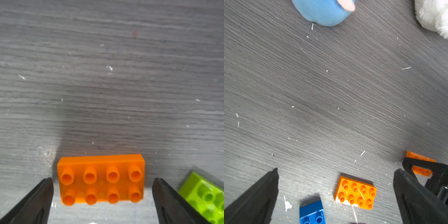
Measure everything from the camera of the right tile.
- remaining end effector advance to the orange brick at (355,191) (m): 0.051
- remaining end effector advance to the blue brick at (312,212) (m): 0.026
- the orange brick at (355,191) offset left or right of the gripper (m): right by 0.033
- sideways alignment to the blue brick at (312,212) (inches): left by 1.1
